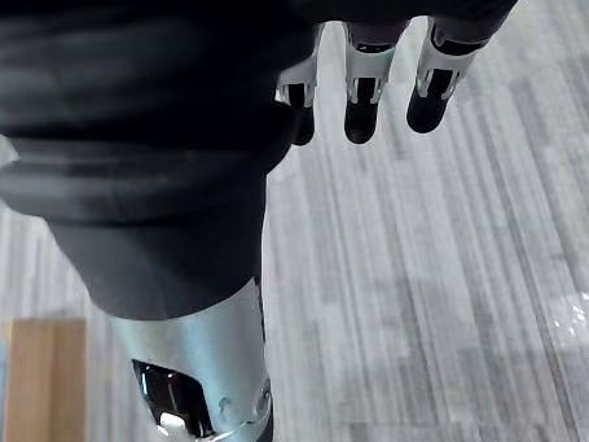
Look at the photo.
Q: What's the distance from my viewpoint to the point at column 276, row 394 in mm? Just the number.
A: 737
Q: Report the point-to-point distance between the point at column 444, row 205 and the point at column 427, row 248. [mm] Just the number.
A: 73
Q: Which is closer to the camera if you compare the point at column 77, row 408 and the point at column 427, row 248?
A: point at column 427, row 248
Q: In the actual world, the point at column 74, row 346 is how far from the point at column 77, row 408 in mm? Just the number.
A: 173
Q: Based on this photo, what's the distance between the point at column 71, row 368 and the point at column 276, row 394 in mm? Just the number.
A: 744
Q: How far away does the point at column 74, row 346 sit from the point where this was shot in mm? Just the number.
A: 1173
Q: Give me the difference in range between the point at column 71, row 368 and the point at column 369, row 188, the first being farther. [mm] Just the number.
A: 448
Q: Compute the depth of the point at column 444, row 205 in camera coordinates. [mm] Just the number.
A: 624
